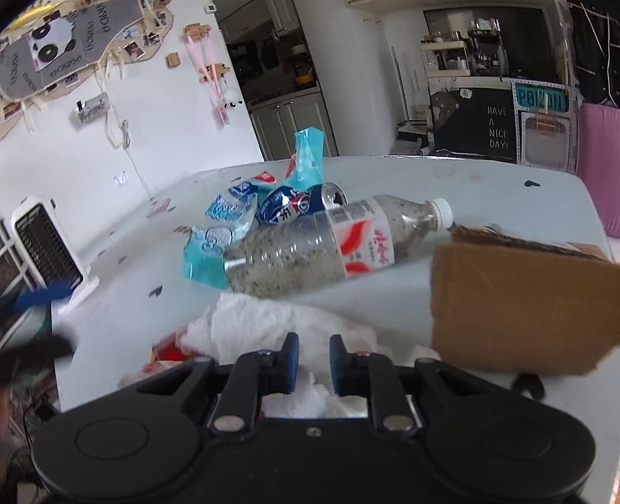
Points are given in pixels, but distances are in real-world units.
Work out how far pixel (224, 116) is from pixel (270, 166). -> 646 mm
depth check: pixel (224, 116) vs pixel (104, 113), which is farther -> pixel (224, 116)
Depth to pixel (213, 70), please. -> 998 mm
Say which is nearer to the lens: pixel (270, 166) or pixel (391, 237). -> pixel (391, 237)
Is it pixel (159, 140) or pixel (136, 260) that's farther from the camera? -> pixel (159, 140)
